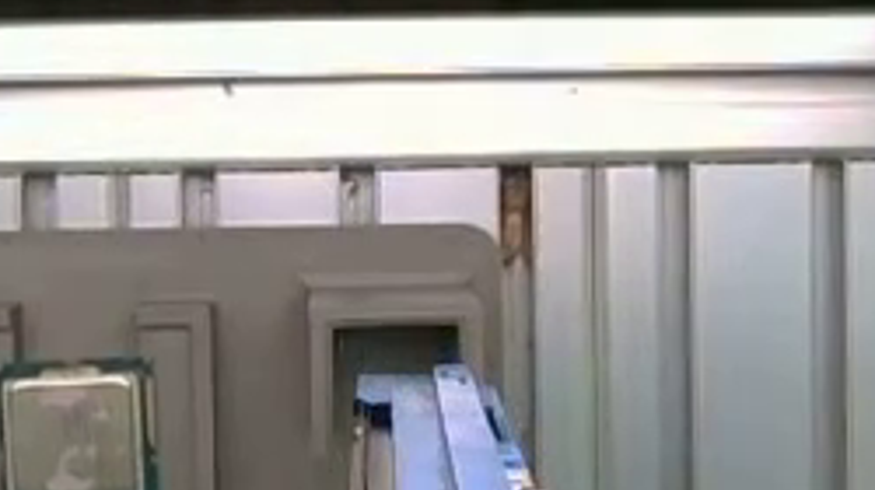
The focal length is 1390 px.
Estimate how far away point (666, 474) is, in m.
0.354
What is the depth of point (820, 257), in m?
0.354
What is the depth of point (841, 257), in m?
0.355
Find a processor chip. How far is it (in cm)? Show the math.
Location: (75, 421)
Edge pixels: (5, 439), (152, 439)
Apparent size = 152 - 5 = 147 px
Physical size ≈ 3.5 cm
Depth = focal length * physical size / apparent size = 1390 * 3.5 / 147 = 33.1 cm
